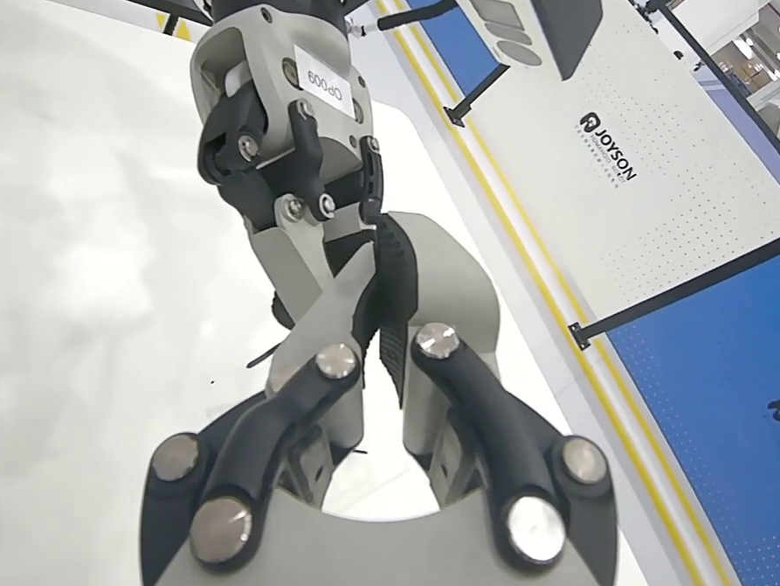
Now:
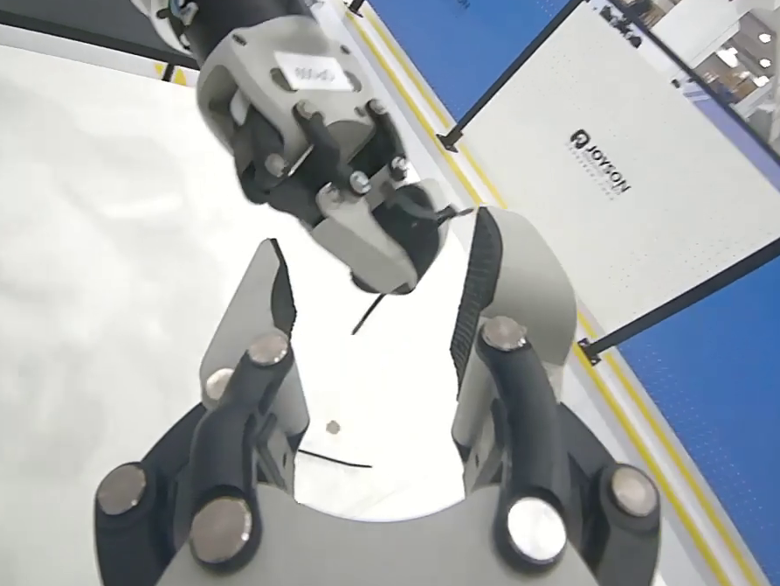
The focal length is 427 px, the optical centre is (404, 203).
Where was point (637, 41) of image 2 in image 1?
[657, 26]
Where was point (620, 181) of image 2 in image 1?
[627, 168]
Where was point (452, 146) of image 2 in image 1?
[458, 120]
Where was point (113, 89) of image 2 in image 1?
[111, 42]
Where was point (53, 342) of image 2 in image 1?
[41, 313]
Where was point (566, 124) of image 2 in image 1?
[577, 106]
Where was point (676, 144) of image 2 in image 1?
[687, 135]
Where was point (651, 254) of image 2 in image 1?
[650, 244]
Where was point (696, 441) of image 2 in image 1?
[676, 428]
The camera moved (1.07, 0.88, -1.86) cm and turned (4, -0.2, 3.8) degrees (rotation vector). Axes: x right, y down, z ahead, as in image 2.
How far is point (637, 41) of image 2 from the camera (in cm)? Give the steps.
In image 1: (657, 26)
Lens distortion: small
With the camera's turn undone = (657, 26) rotated by (-4, 0.2, -3.8) degrees = (641, 44)
Shift in x = 641 − 637 = 4 px, too small to triangulate
Depth ≈ 155.2 cm
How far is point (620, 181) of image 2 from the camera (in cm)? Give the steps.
In image 1: (627, 168)
Lens distortion: small
With the camera's turn undone = (627, 168) rotated by (-4, 0.2, -3.8) degrees = (626, 183)
Shift in x = 626 − 620 = 6 px, too small to triangulate
Depth ≈ 159.1 cm
